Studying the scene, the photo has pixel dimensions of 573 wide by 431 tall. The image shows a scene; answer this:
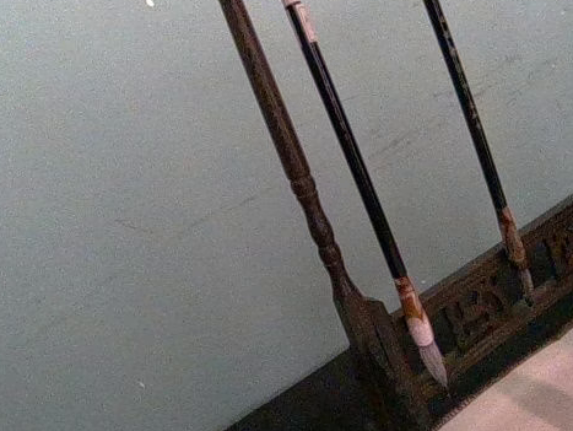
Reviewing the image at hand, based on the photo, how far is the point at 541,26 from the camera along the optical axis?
470mm

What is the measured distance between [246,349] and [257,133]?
19.1 cm

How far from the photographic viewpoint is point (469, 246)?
0.490 metres

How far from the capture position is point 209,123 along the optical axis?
0.394 meters

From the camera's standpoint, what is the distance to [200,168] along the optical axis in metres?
0.399

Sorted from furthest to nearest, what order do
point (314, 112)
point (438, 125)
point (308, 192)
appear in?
point (438, 125), point (314, 112), point (308, 192)

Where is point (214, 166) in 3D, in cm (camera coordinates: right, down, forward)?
(-6.0, -4.1, 40.2)

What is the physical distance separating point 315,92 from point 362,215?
0.120 meters

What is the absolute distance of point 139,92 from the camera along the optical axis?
37.4 centimetres

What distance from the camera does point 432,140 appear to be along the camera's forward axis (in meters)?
0.457

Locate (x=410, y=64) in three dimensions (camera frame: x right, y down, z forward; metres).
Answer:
(0.115, -0.139, 0.436)

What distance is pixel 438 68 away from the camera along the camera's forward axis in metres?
0.445

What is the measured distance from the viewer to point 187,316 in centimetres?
41.7

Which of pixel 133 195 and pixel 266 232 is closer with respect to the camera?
pixel 133 195

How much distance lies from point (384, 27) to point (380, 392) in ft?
1.011

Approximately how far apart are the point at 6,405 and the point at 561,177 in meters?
0.561

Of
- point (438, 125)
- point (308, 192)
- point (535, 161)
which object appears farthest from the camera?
point (535, 161)

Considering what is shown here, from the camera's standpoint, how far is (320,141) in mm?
424

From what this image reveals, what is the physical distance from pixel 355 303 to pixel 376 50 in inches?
10.09

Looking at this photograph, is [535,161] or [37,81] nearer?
[37,81]

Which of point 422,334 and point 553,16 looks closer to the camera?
point 422,334

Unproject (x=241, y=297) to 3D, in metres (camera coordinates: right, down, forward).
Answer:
(-0.039, 0.071, 0.428)

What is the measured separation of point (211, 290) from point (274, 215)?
0.083 meters
